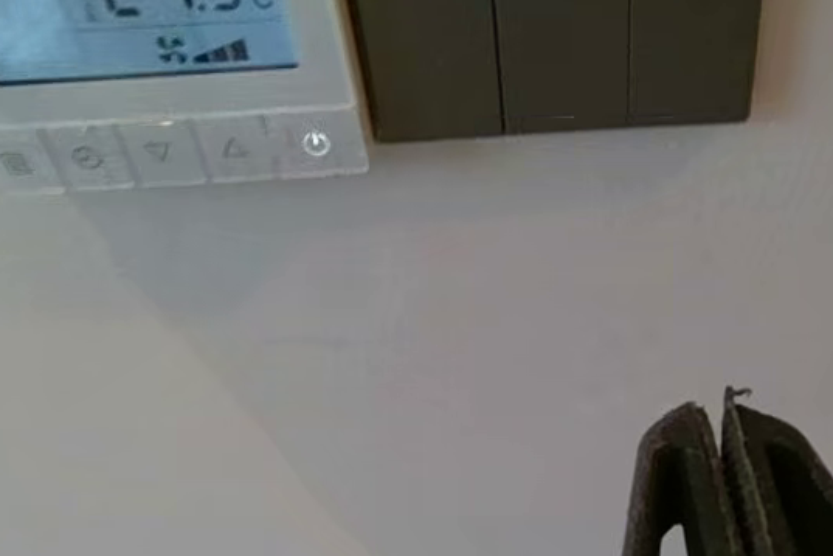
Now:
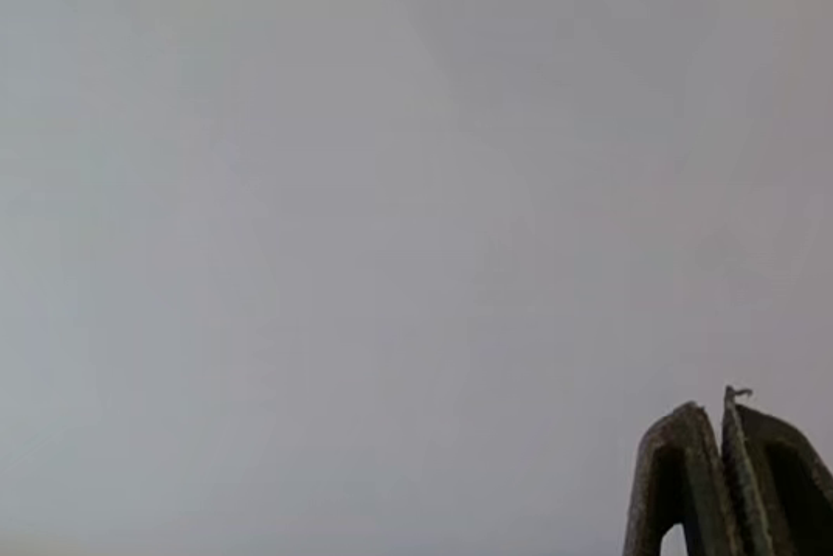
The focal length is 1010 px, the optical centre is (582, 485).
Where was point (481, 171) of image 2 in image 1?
out of view
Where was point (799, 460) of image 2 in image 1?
on the gripper
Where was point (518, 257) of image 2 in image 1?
out of view
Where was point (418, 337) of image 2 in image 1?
out of view
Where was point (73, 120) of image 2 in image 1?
out of view
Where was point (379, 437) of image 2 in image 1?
out of view
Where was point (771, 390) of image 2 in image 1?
out of view
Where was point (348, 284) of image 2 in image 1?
out of view
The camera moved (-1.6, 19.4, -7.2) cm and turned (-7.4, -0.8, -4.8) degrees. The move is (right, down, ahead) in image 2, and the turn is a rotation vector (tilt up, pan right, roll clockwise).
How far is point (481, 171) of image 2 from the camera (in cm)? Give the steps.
Match in image 1: out of view, so can't triangulate
Depth by eye ≈ 50.9 cm
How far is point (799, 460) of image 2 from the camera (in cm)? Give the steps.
Match in image 1: it moves with the camera, so can't triangulate
Depth by eye ≈ 11.4 cm
